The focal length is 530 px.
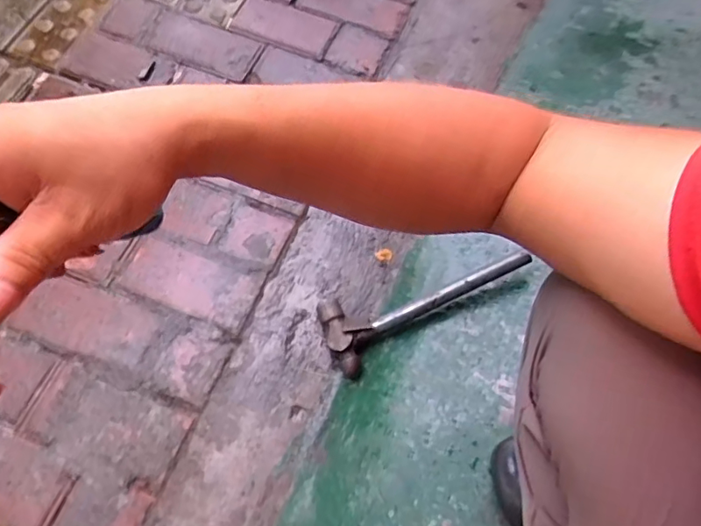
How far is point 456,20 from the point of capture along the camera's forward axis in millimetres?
1163

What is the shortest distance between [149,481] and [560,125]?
2.302 ft

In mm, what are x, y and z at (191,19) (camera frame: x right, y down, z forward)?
(-327, -500, 1092)

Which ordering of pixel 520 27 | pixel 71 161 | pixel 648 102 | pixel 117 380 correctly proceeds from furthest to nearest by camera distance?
pixel 520 27
pixel 648 102
pixel 117 380
pixel 71 161

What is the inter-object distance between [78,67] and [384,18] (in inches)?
24.88

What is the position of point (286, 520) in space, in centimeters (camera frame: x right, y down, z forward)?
(-8.7, 34.8, 71.8)

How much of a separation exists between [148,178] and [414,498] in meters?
0.59

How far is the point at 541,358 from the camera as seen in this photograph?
14.49 inches

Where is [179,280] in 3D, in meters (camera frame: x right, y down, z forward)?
(-0.278, 0.029, 0.863)

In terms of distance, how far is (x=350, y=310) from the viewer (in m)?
0.86

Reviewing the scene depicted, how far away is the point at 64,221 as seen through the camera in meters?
0.22

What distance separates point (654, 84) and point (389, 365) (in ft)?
2.51

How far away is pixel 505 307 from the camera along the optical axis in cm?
81.3

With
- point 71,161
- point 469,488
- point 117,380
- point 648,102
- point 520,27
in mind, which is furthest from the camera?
point 520,27

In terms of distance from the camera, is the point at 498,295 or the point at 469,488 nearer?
the point at 469,488

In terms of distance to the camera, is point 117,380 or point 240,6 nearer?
point 117,380

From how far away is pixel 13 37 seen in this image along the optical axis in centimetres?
104.3

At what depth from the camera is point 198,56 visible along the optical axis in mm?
1066

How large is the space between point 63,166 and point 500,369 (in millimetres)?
667

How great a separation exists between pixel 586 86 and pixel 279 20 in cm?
64.3

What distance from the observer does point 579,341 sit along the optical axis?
33.4 centimetres

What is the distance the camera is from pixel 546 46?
1.13 metres

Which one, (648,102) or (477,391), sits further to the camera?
(648,102)
